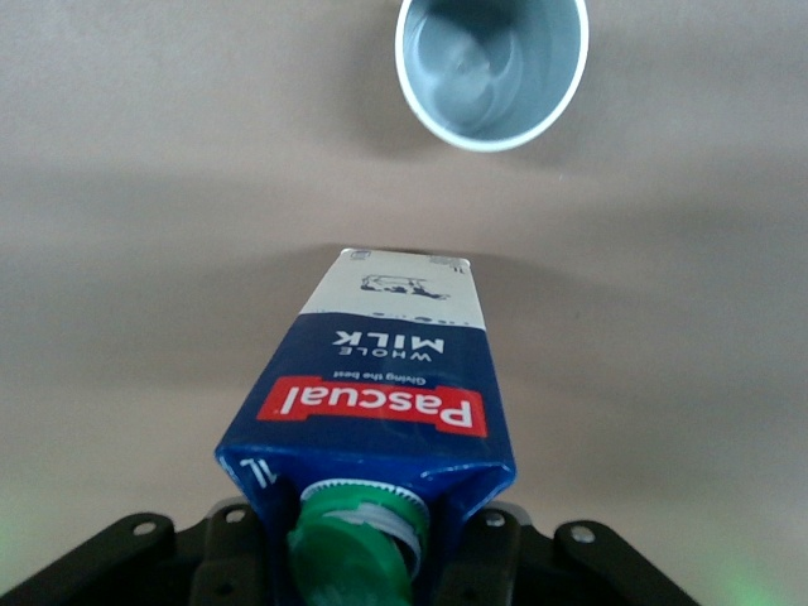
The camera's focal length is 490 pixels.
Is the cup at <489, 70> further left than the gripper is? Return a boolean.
False
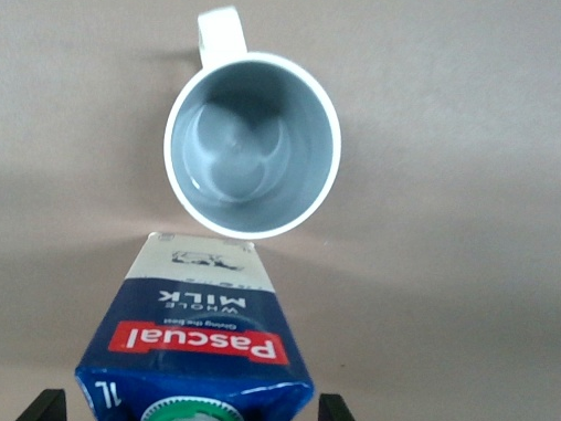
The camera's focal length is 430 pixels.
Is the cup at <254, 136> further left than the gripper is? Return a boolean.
False
